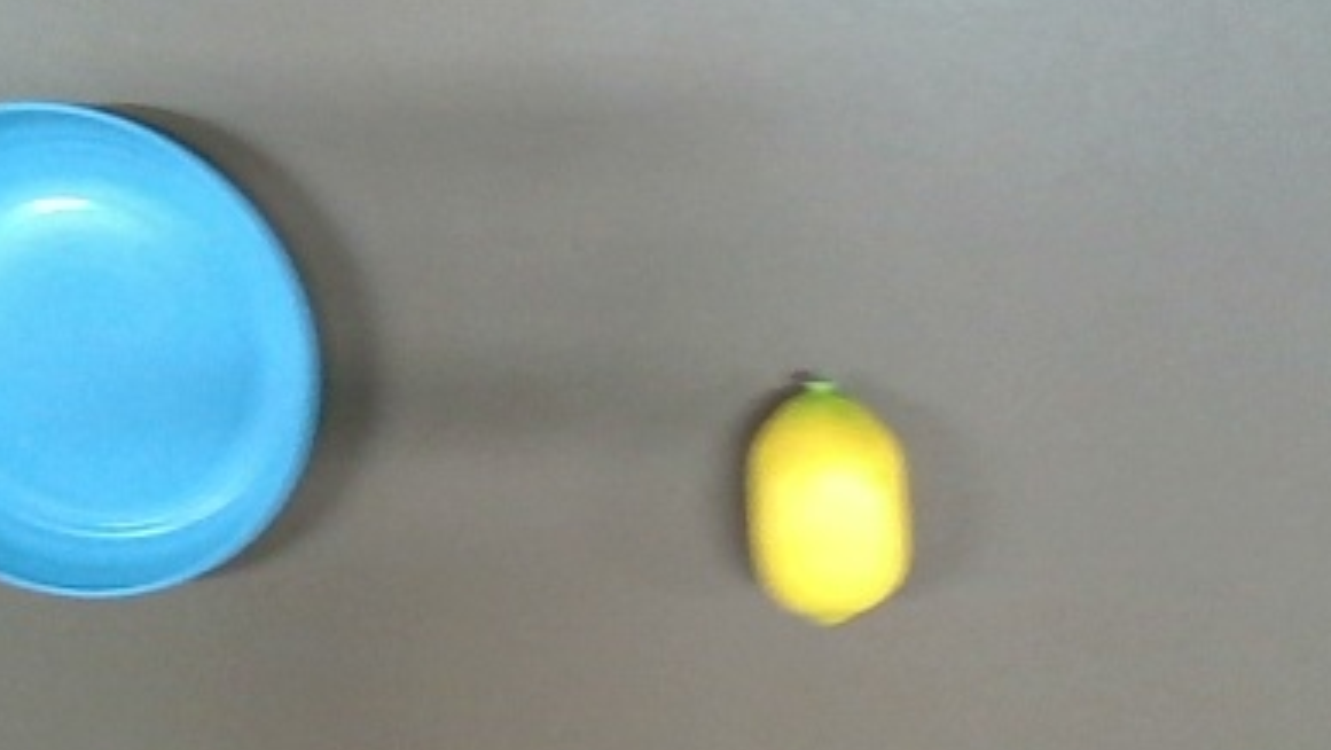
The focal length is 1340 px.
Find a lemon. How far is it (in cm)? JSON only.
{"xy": [827, 469], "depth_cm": 47.8}
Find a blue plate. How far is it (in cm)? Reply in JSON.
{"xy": [63, 345], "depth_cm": 52.8}
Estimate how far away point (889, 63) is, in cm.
49.6
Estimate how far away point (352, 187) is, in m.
0.517
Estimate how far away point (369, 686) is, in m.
0.570
